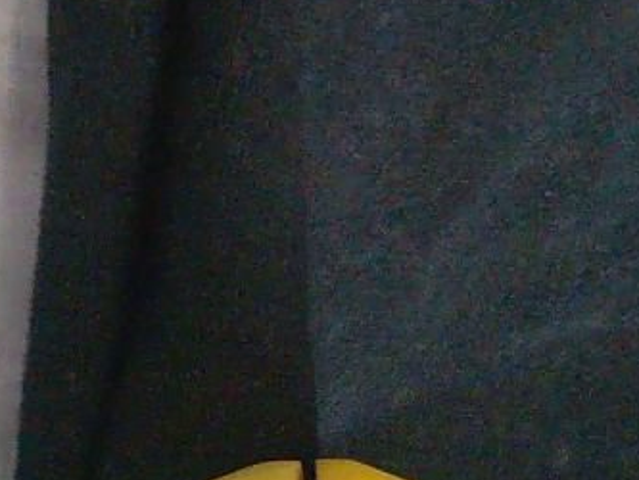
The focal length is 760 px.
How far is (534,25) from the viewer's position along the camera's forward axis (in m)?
0.105

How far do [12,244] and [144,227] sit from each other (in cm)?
1.5

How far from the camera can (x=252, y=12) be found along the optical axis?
8.2cm

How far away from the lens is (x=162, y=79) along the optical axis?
0.259 ft

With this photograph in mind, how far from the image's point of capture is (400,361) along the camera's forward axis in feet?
0.353

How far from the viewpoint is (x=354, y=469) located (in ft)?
0.282

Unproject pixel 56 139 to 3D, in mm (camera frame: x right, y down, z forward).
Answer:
(-26, -10, 73)

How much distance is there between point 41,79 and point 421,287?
2.27 inches

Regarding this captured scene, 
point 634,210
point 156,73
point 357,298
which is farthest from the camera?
point 634,210

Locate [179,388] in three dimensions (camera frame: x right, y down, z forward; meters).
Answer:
(-0.017, 0.018, 0.090)

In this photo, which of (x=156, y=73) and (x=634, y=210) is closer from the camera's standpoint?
(x=156, y=73)

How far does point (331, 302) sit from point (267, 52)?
33 mm

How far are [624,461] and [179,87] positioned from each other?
10.9 centimetres

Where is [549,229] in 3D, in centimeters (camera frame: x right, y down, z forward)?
(3.5, -0.2, 11.6)

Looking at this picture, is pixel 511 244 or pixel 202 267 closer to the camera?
pixel 202 267

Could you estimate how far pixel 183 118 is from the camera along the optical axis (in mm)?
82

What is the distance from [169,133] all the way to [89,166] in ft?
0.034

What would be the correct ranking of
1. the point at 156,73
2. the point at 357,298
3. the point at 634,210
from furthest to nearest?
the point at 634,210, the point at 357,298, the point at 156,73

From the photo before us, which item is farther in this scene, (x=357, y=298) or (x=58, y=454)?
(x=357, y=298)

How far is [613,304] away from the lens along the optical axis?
0.128m

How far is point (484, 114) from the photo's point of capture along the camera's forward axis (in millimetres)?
104

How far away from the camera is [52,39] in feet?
0.232

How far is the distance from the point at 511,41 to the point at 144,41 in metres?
0.053
